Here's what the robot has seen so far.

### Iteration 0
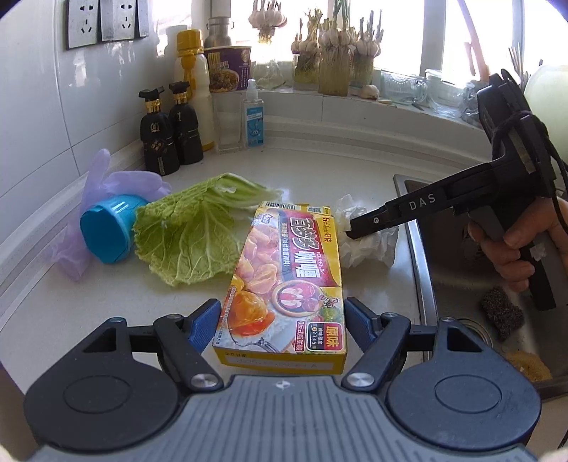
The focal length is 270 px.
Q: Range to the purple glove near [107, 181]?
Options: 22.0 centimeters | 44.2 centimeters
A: 22.0 centimeters
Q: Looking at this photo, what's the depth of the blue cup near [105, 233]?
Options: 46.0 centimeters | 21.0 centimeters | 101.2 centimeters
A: 21.0 centimeters
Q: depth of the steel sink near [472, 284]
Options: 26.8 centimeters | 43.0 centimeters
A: 43.0 centimeters

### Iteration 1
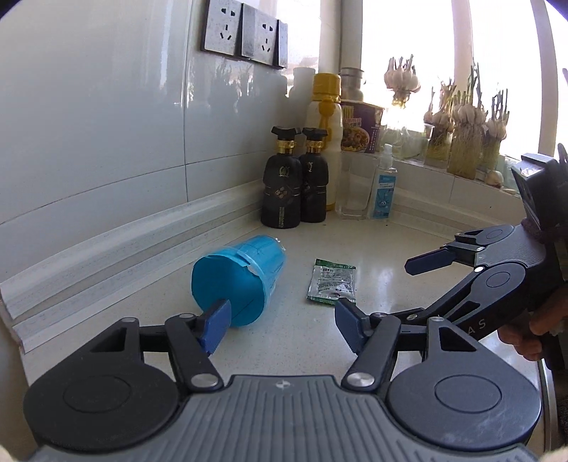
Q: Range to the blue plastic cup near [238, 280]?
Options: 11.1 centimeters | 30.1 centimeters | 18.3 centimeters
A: 18.3 centimeters
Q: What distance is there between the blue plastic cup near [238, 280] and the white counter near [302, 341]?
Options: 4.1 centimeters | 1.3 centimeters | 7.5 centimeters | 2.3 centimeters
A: 7.5 centimeters
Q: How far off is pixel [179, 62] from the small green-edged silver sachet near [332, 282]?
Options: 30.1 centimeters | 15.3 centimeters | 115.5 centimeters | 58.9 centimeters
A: 30.1 centimeters
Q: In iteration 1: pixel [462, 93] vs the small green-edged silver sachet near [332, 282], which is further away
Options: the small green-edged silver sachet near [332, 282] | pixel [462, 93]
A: pixel [462, 93]
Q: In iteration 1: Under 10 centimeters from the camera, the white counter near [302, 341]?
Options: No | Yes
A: No
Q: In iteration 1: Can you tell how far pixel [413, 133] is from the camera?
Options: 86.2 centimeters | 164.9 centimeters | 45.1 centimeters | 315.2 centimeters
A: 45.1 centimeters
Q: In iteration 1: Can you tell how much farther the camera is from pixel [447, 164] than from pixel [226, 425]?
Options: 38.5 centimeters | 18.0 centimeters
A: 38.5 centimeters
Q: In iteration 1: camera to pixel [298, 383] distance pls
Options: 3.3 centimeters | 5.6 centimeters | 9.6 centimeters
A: 5.6 centimeters
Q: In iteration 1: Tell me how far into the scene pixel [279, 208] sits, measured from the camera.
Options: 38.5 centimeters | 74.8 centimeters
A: 38.5 centimeters
